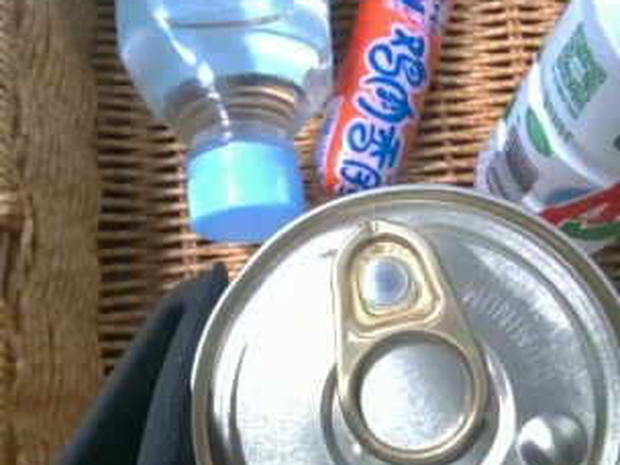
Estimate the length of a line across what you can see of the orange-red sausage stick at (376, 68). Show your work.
Physical span ≈ 2.6 cm
Edges: (346, 60), (428, 84)
Span in the image = √((428 − 346)² + (84 − 60)²) = 85 px
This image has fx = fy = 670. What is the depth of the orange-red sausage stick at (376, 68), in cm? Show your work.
Depth = focal length × physical span ÷ span in the image = 670 × 2.6 ÷ 85 = 20.5 cm
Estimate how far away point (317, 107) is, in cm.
20.1
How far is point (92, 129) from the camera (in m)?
0.21
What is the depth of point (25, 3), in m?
0.17
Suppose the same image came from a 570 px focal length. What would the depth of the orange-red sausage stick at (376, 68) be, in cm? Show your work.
Depth = focal length × physical span ÷ span in the image = 570 × 2.6 ÷ 85 = 17.4 cm
